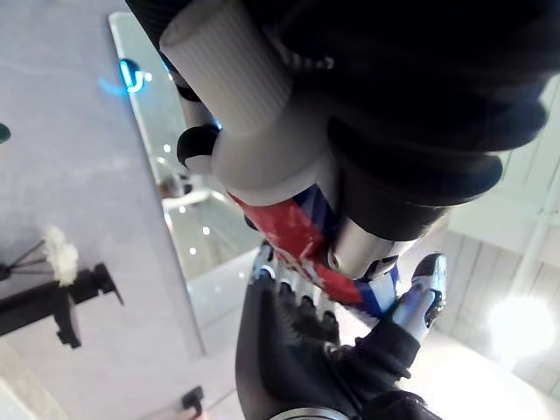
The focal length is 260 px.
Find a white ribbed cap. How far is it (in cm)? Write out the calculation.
Position in the image: (213, 43)
Endpoints: (195, 91), (263, 37)
Apparent size = √((263 - 195)² + (91 - 37)²) = 87 px
True size ≈ 2.1 cm
Distance = focal length · true size / apparent size = 260 · 2.1 / 87 = 6.3 cm
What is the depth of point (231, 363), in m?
0.84
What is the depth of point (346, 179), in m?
0.07
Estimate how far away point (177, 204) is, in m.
0.55
